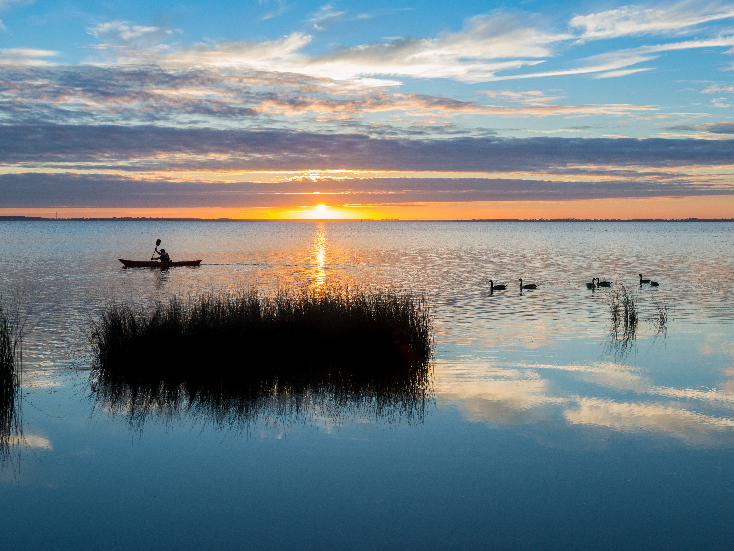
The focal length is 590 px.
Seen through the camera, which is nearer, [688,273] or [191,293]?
[191,293]

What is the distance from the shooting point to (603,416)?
8385 mm

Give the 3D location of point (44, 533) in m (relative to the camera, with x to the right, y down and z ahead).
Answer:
(-2.84, 2.27, 5.23)

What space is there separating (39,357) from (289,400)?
6627mm

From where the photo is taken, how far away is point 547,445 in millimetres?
7261

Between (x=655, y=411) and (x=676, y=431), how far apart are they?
0.86 m

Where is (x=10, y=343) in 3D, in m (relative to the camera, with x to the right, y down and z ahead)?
(-6.72, 1.29, 11.19)

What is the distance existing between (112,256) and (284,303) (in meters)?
48.8

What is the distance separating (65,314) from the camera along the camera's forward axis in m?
19.0

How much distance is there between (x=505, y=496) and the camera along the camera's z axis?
5.91 metres

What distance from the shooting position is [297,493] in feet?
19.6

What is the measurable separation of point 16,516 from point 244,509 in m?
2.10

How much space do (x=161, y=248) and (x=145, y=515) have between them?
38960 mm

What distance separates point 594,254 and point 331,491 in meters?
58.3

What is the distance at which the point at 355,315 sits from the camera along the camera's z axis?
12109mm

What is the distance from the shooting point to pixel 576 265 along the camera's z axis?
45.1m

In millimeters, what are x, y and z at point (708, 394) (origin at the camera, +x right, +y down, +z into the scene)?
(5437, 1891, 9485)

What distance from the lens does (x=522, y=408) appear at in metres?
8.70

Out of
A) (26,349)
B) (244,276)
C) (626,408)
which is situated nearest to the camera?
(626,408)

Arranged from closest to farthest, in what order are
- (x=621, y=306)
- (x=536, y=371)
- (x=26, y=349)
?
(x=536, y=371) < (x=26, y=349) < (x=621, y=306)

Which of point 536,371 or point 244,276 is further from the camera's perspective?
point 244,276

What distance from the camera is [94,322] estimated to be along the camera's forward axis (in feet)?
46.0

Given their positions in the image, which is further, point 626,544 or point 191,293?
point 191,293
